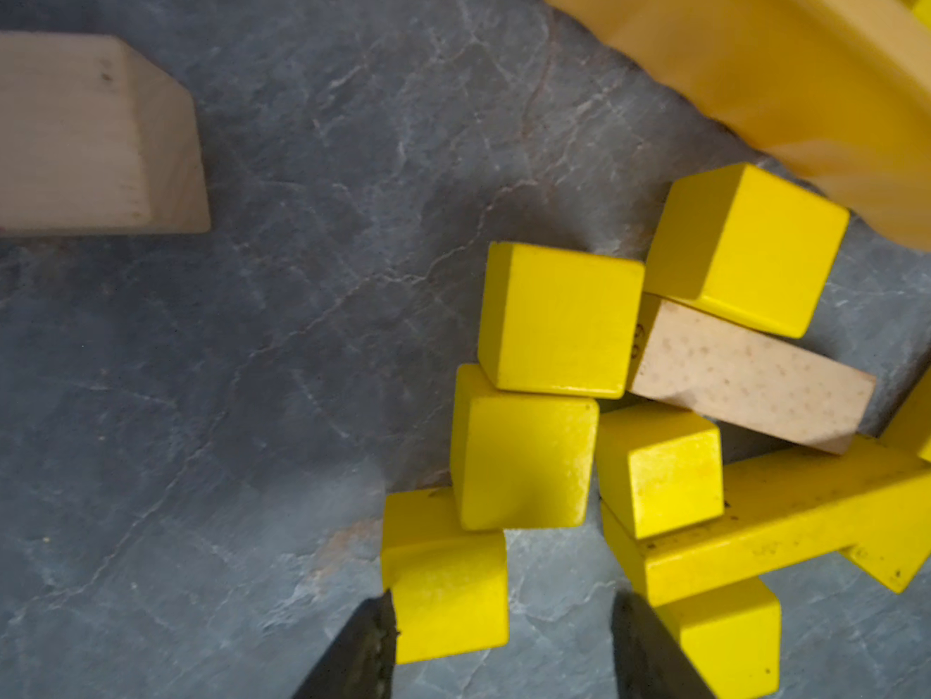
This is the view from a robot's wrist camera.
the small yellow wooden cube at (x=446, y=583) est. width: 2.9cm
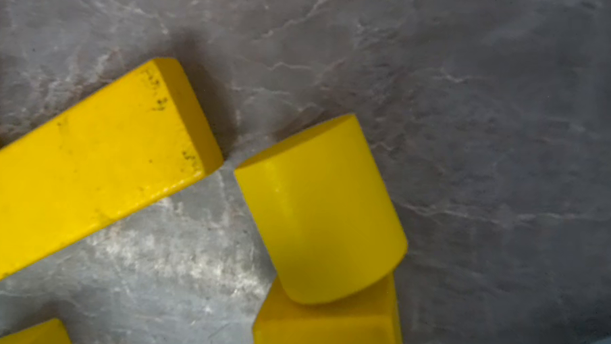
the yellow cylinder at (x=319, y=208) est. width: 2.8cm
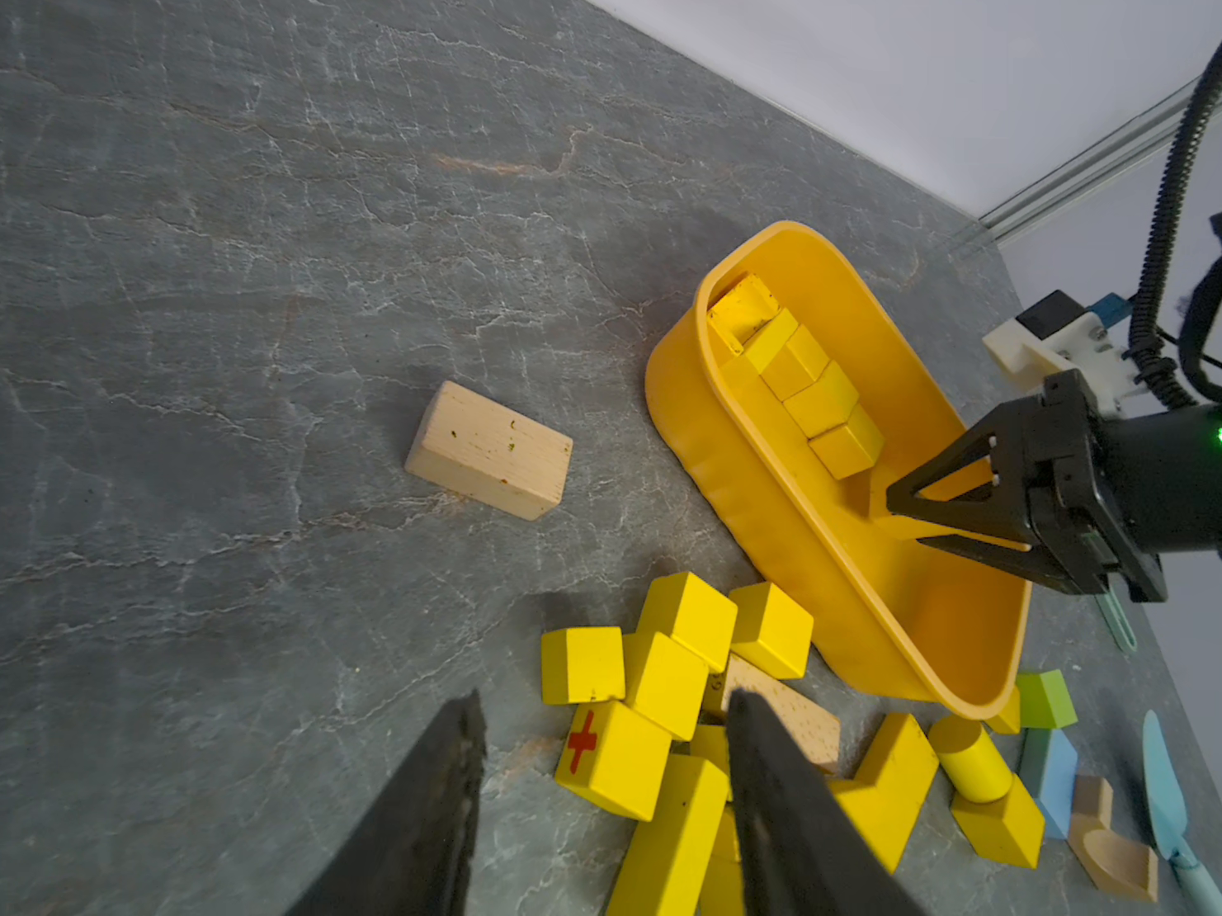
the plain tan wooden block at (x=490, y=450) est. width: 3.8cm
